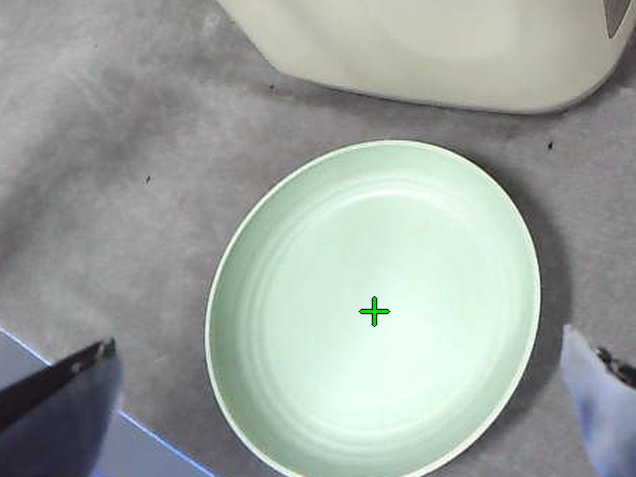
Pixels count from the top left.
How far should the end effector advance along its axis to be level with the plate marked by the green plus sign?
Roughly 22.0cm.
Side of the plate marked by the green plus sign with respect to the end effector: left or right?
Right.
